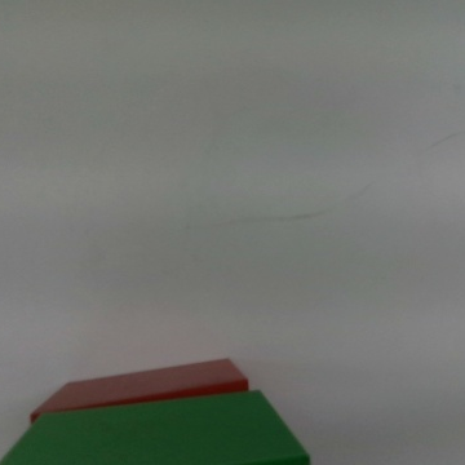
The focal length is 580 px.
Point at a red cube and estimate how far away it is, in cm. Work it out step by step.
Position in the image: (145, 386)
Edges: (44, 402), (241, 373)
Size in the image = √((241 - 44)² + (402 - 373)²) = 199 px
Real size ≈ 5.5 cm
Distance = focal length × real size / size in the image = 580 × 5.5 / 199 = 16.0 cm
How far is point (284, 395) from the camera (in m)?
0.182
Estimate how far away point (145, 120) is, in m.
0.177
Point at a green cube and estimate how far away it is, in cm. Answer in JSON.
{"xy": [163, 433], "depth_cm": 13.0}
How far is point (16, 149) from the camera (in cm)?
17.9
